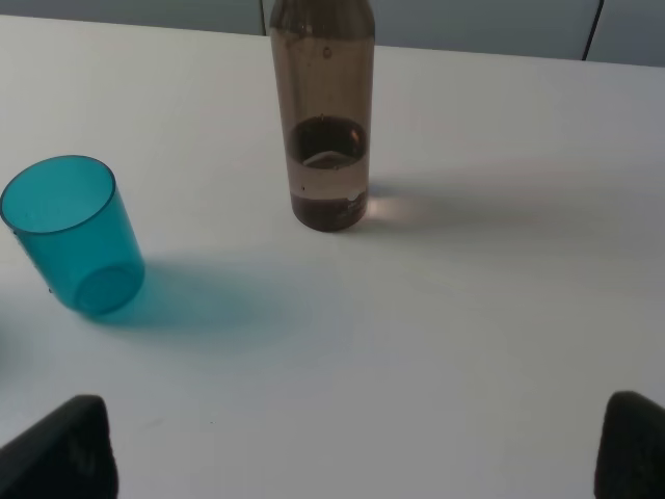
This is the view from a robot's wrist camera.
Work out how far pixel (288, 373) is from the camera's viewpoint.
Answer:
36.9 cm.
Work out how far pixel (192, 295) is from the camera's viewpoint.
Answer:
39.7 cm.
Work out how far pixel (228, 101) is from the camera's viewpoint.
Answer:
53.2 cm.
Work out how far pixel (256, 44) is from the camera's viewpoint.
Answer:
57.8 cm.
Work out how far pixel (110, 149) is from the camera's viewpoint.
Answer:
49.7 cm.
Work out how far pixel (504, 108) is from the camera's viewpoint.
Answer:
51.9 cm.
